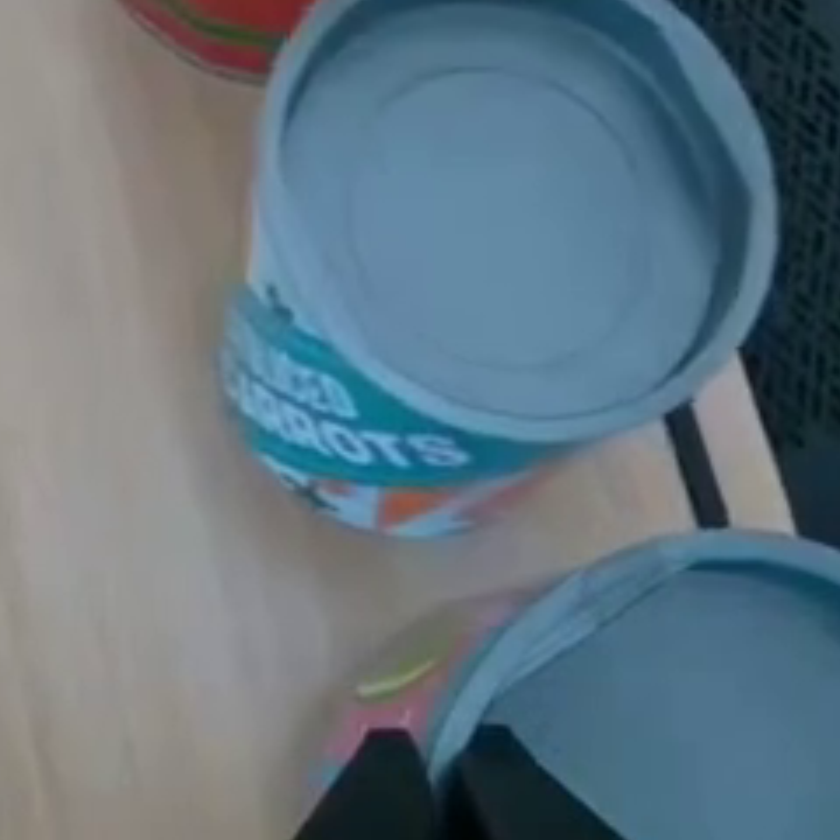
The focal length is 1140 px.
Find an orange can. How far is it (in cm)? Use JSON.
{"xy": [197, 12], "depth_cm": 18.4}
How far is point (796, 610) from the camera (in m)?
0.118
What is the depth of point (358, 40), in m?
0.136
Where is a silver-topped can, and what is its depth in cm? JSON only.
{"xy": [516, 187], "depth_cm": 13.6}
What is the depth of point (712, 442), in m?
0.199
